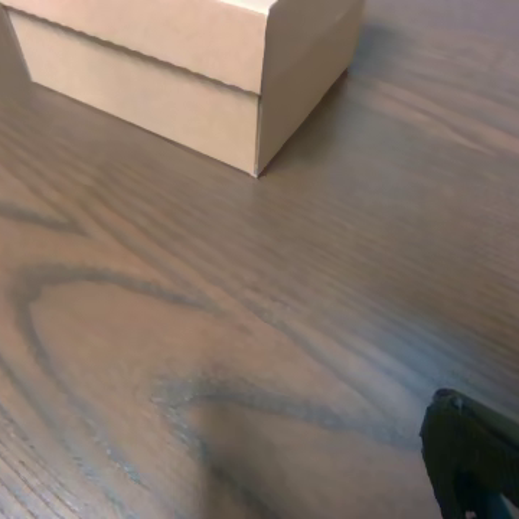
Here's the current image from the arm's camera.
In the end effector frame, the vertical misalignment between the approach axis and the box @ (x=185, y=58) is 6.5 cm up.
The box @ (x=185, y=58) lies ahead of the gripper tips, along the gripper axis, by 18.1 cm.
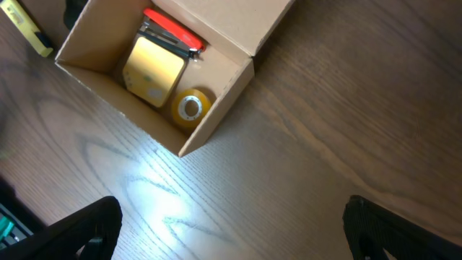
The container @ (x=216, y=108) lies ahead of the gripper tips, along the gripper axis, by 17.0 cm.
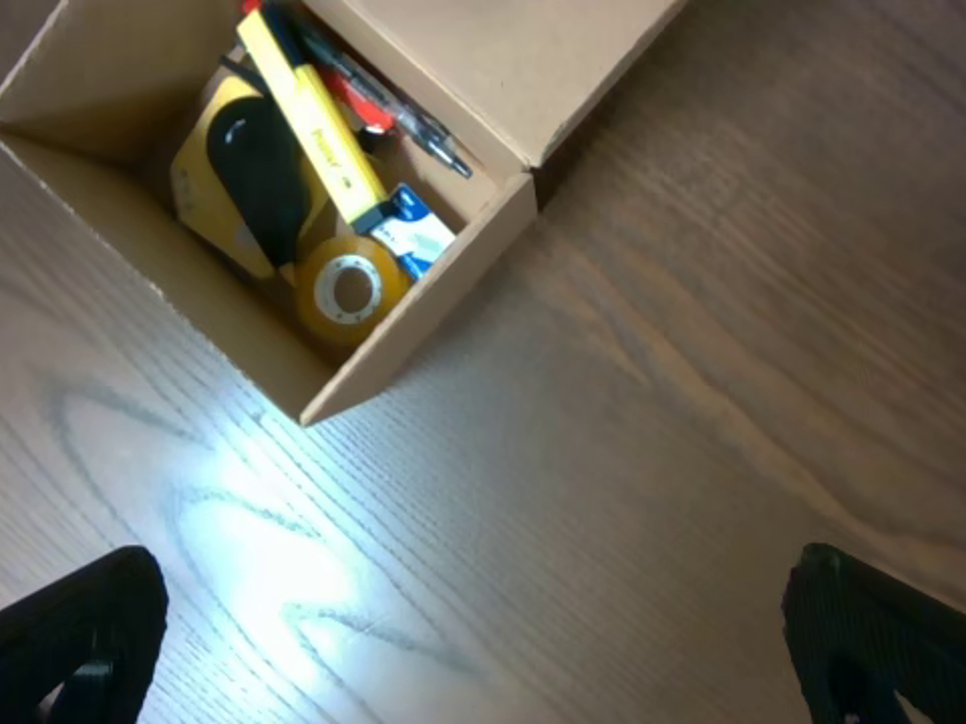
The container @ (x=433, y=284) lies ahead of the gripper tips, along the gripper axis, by 16.3 cm.
